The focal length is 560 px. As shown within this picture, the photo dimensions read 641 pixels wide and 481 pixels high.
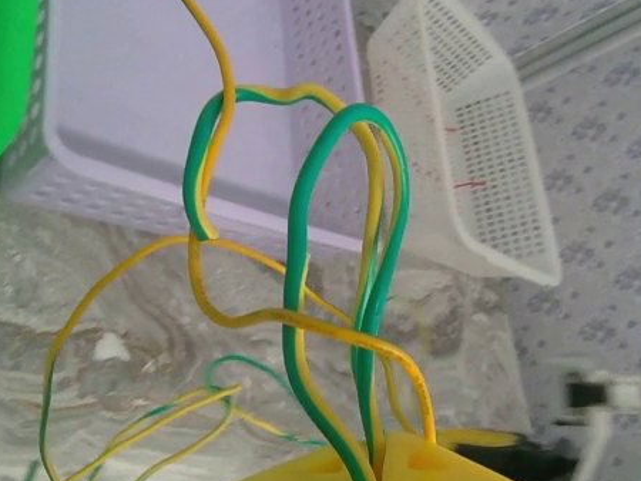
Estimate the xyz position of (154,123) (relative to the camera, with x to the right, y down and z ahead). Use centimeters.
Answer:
(-11.9, -8.4, 41.4)

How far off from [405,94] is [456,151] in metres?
0.215

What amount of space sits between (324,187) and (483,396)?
13.58 inches

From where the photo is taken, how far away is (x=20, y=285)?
0.315 m

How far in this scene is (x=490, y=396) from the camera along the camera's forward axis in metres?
0.664

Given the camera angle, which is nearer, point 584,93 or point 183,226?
point 183,226

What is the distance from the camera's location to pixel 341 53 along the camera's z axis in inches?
19.89

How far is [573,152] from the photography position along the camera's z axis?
811 millimetres

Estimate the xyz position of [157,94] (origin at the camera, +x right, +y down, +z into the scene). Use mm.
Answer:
(-119, -107, 425)

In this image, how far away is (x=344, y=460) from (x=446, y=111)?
0.780m

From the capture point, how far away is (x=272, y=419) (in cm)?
41.1

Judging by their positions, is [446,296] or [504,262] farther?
[446,296]

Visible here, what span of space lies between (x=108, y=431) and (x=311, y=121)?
31.0 centimetres

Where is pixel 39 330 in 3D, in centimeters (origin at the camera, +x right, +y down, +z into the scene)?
(-15.3, 5.0, 31.4)

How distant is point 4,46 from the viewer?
24.7 centimetres

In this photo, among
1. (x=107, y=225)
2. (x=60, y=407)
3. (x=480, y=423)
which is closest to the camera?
(x=60, y=407)

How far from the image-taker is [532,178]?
0.723 meters

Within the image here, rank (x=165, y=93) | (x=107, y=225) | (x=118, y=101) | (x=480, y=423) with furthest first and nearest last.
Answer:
1. (x=480, y=423)
2. (x=165, y=93)
3. (x=118, y=101)
4. (x=107, y=225)

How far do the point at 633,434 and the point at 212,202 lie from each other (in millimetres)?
663

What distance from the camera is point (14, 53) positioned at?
24.8 cm

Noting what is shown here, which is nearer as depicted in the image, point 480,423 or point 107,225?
point 107,225

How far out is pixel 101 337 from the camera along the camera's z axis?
33.8cm

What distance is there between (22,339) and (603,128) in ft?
2.544
